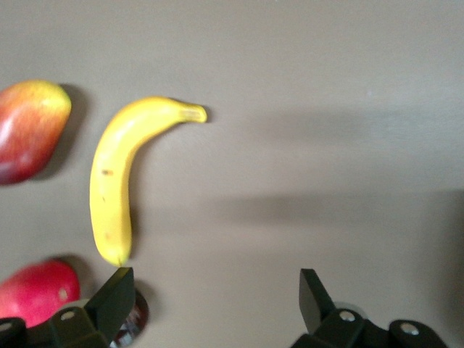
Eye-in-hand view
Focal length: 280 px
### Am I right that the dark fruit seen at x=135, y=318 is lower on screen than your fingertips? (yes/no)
Yes.

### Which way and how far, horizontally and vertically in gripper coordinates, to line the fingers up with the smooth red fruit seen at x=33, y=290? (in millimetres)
Shift 185 millimetres left and 57 millimetres down.

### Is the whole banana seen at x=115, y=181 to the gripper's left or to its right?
Left, no doubt.

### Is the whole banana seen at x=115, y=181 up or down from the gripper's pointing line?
You'd move up.

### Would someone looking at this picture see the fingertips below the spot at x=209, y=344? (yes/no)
No.

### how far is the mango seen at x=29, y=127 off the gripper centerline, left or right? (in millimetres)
Just about 177 millimetres left.

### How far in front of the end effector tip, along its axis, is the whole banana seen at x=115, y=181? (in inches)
Around 4.4 inches to go.

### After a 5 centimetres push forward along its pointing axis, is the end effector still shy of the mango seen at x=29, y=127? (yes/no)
Yes.

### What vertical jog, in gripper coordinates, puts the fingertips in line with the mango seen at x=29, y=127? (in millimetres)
You'd move 99 millimetres up.

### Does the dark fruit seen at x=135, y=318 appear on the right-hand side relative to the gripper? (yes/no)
No.

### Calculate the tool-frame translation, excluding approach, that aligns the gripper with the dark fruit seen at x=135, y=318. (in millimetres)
It's 92 millimetres left and 95 millimetres down.

